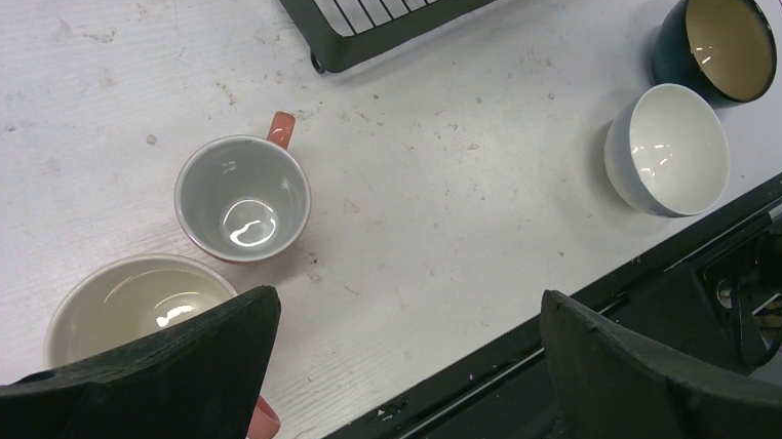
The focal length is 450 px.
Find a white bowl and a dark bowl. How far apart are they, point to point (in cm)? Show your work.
White bowl: at (667, 149), depth ≈ 42.6 cm
Dark bowl: at (714, 47), depth ≈ 46.1 cm
Difference across the image ≈ 13.4 cm
Depth difference = 46.1 - 42.6 = 3.5 cm
Straight-line distance = sqrt(difference across the image^2 + depth difference^2) = sqrt(13.4^2 + 3.5^2) = 13.8 cm
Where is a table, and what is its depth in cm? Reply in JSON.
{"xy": [453, 200], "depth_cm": 37.4}
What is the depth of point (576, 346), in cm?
11.2
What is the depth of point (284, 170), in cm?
25.6
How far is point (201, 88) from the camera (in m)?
0.32
